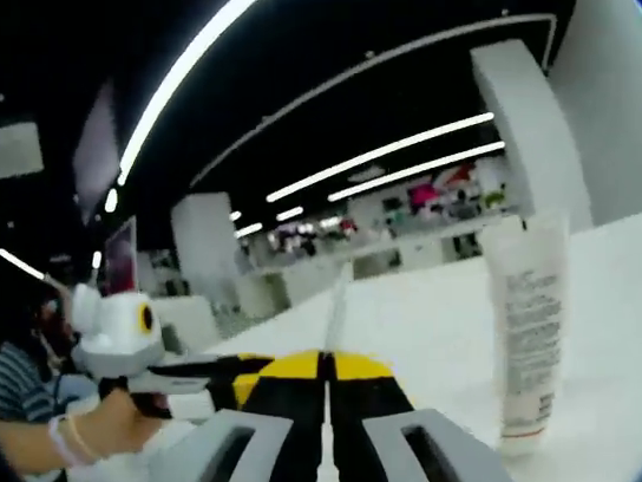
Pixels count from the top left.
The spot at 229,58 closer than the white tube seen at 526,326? No.
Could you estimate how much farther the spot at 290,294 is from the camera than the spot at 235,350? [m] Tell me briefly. Roughly 2.52 metres farther from the camera.
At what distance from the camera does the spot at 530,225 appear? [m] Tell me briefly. The spot at 530,225 sits about 0.10 metres away.
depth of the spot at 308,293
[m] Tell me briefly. It's about 2.92 metres away.
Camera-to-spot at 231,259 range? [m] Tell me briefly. About 4.28 metres from the camera.
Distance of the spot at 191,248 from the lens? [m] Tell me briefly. It's 3.98 metres away.
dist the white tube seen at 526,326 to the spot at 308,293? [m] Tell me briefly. It's about 2.90 metres.
